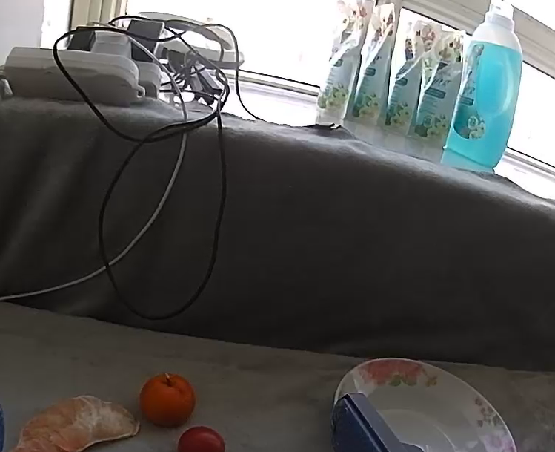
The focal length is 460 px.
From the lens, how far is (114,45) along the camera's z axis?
0.38m

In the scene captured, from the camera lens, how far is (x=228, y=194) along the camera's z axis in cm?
39.2

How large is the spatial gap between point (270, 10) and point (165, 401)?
1.02 m

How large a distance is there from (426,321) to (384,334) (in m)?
0.05

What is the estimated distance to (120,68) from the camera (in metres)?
0.37

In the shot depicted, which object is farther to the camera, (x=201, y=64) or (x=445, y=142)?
(x=445, y=142)

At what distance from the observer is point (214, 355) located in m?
0.40

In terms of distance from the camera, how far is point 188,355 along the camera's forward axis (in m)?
0.39

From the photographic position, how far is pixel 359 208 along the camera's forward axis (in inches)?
16.50

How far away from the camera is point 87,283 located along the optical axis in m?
0.40

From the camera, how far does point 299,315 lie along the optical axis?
0.45 metres

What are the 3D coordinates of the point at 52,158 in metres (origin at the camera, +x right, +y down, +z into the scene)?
(-0.187, -0.061, 0.350)

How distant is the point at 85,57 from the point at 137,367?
275mm

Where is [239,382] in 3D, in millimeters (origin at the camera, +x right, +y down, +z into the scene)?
(-29, 132, 372)

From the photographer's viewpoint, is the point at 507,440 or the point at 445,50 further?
the point at 445,50

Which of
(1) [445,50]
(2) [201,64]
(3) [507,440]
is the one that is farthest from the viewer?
(1) [445,50]

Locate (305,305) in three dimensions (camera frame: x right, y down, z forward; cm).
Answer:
(2.9, 7.8, 45.0)

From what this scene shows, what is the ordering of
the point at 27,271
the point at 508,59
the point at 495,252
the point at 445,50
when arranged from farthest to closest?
the point at 445,50 > the point at 508,59 > the point at 495,252 > the point at 27,271

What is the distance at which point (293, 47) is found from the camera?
110.8 centimetres

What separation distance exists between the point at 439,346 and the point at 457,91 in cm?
50.3

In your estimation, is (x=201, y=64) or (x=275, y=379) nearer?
(x=275, y=379)

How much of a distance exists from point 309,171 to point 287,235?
0.205ft

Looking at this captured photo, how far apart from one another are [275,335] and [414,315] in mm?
156
